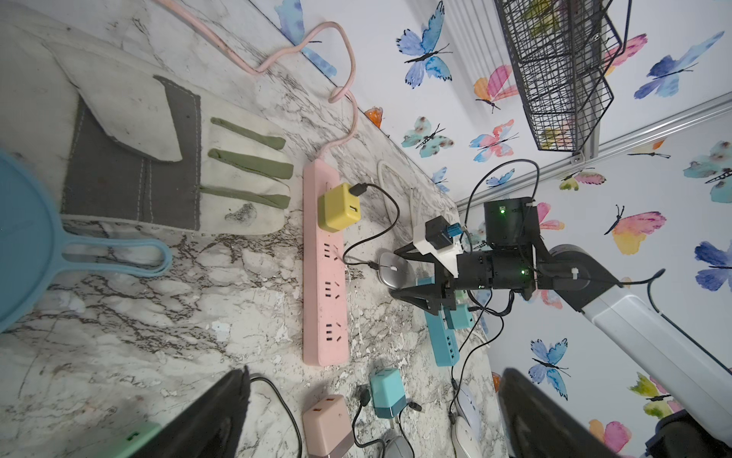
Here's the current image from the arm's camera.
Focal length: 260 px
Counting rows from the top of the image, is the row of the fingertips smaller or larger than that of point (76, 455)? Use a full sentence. The row number is smaller for the fingertips.
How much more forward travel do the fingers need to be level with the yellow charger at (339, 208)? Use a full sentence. The axial distance from the jaws to the yellow charger at (339, 208) is 196 mm.
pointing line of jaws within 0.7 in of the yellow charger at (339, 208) No.
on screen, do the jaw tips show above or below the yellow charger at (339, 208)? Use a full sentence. In the photo, the jaw tips are below the yellow charger at (339, 208).
